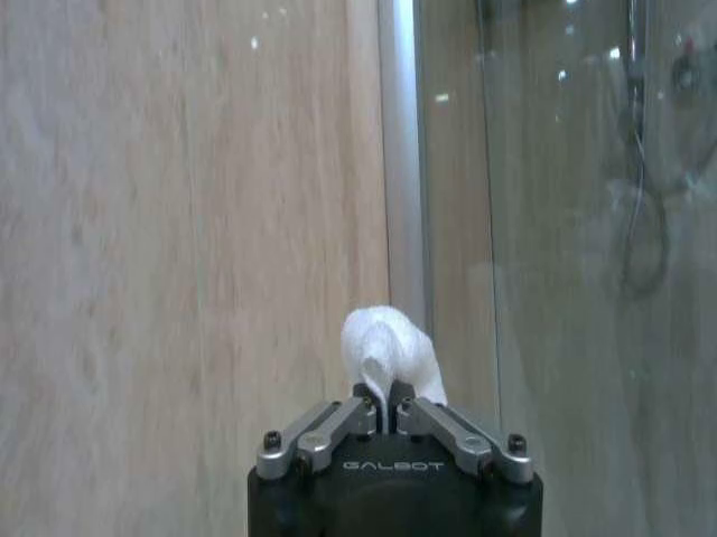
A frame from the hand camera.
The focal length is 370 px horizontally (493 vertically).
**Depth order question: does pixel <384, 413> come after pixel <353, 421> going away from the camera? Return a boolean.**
true

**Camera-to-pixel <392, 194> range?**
361 mm, roughly.

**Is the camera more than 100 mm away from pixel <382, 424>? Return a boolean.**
true

